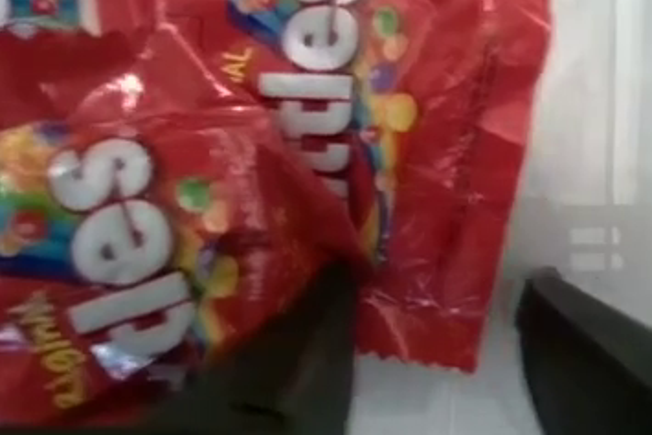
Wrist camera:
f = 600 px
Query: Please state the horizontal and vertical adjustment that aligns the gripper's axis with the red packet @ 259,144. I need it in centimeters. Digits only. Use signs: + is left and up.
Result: 2.9, 3.2
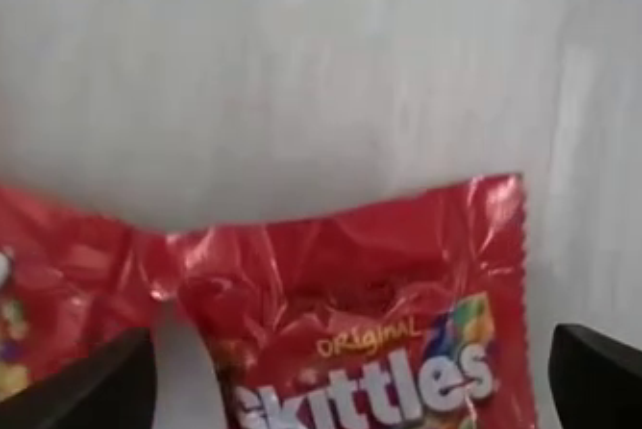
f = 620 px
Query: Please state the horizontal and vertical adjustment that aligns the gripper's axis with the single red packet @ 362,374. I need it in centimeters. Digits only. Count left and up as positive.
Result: -0.1, -0.5
